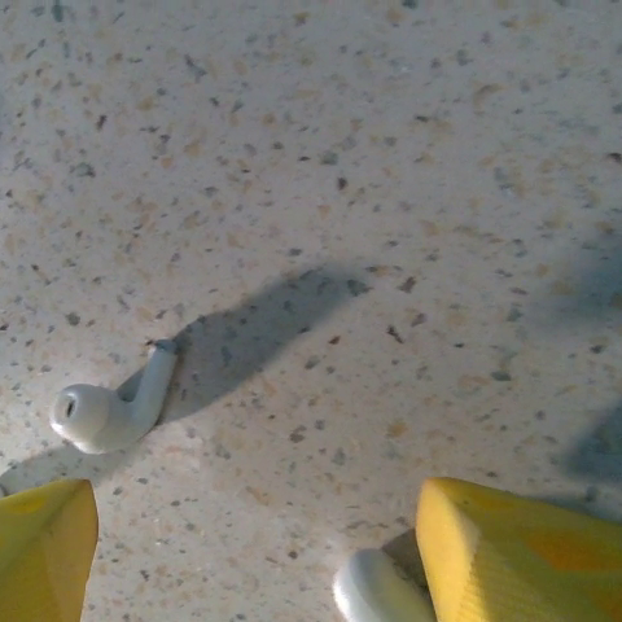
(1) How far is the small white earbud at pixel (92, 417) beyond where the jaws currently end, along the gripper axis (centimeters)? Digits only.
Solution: 1.9
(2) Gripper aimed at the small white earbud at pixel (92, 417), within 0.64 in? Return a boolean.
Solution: False
